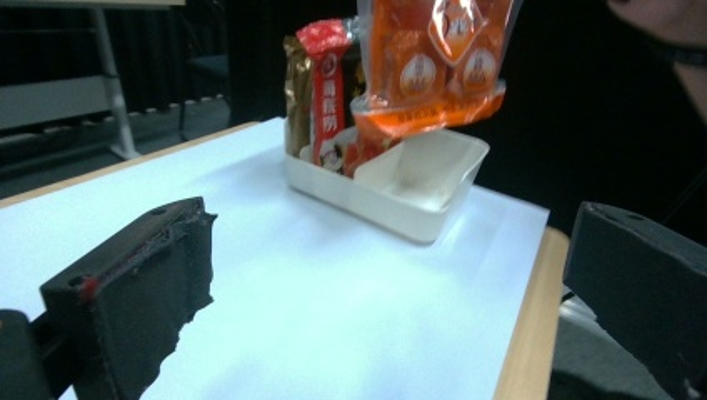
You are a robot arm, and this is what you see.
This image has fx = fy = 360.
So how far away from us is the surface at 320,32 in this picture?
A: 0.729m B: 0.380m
B: 0.380m
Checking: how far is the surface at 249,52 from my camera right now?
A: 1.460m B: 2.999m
A: 1.460m
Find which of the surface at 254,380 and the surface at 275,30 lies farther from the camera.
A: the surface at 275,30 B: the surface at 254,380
A: the surface at 275,30
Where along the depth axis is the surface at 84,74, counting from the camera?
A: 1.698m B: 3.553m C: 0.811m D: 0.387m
A: 1.698m
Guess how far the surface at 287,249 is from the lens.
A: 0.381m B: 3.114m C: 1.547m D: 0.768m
A: 0.381m
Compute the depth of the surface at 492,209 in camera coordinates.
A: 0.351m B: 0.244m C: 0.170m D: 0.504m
D: 0.504m
